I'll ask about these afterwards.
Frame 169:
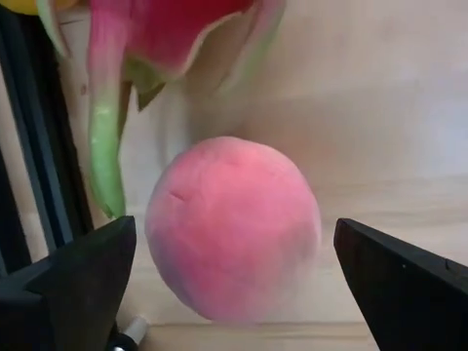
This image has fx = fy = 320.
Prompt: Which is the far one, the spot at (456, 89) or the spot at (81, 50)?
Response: The spot at (81, 50)

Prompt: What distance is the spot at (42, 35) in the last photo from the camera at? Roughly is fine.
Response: About 17 centimeters

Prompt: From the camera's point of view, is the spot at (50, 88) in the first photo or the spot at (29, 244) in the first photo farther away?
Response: The spot at (29, 244) in the first photo

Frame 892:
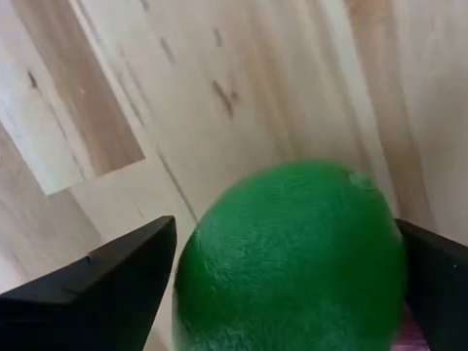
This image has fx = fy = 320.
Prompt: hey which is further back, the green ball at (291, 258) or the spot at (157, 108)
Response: The spot at (157, 108)

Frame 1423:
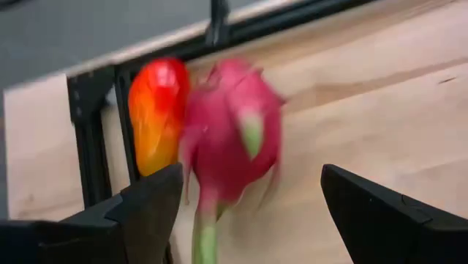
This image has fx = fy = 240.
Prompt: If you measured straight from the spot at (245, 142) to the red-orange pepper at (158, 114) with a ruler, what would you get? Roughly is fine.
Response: About 11 centimeters

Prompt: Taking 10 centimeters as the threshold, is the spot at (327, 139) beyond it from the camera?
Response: Yes

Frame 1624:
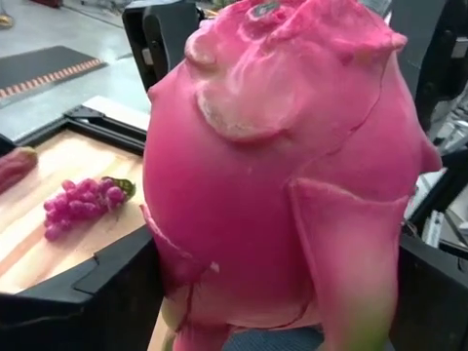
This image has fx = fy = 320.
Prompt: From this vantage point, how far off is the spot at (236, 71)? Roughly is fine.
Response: About 8 centimeters

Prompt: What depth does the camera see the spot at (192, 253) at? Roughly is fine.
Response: About 8 centimeters

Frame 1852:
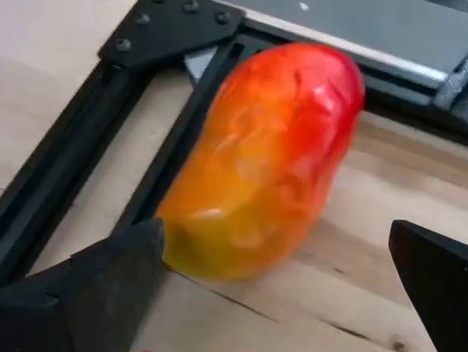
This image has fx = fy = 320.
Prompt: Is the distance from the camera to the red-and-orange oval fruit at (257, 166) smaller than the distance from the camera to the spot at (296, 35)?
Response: Yes

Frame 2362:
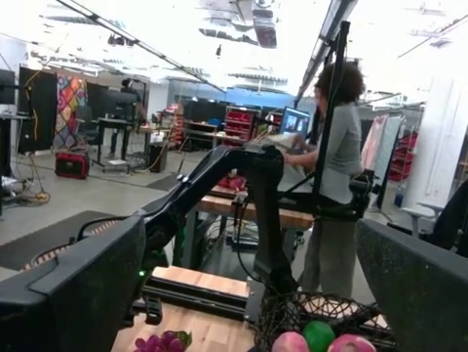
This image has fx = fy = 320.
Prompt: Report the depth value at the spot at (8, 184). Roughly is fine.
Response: About 370 centimeters

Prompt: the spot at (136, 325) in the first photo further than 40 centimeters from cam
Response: No

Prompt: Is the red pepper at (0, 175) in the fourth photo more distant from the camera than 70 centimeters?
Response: No

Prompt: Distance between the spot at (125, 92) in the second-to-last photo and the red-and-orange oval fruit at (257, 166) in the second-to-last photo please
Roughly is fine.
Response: About 10 centimeters

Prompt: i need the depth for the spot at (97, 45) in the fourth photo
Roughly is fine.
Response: About 376 centimeters

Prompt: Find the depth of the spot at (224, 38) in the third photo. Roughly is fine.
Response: About 26 centimeters

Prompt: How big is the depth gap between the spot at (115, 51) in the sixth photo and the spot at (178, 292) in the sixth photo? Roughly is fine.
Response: About 470 centimeters

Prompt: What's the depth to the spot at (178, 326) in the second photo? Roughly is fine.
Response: About 9 centimeters

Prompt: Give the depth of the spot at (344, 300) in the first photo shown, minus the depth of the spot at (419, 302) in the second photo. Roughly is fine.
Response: 9 centimeters

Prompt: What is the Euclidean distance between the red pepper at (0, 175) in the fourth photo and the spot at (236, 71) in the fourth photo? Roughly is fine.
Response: About 52 centimeters

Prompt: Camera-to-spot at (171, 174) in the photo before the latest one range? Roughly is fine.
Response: About 16 centimeters

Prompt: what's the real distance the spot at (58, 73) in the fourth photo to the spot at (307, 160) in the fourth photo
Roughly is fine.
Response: About 332 centimeters

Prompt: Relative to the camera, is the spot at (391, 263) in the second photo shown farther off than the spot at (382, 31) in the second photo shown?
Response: No

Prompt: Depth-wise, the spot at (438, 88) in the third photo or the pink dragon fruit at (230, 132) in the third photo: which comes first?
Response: The pink dragon fruit at (230, 132) in the third photo

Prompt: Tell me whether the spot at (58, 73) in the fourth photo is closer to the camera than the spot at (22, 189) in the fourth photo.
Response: No

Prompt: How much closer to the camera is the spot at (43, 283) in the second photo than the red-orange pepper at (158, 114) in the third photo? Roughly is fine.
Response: 18 centimeters

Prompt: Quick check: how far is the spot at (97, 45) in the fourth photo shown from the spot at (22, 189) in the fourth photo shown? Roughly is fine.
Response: About 385 centimeters

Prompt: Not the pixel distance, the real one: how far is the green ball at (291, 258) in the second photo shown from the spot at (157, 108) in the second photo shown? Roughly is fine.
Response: About 8 centimeters

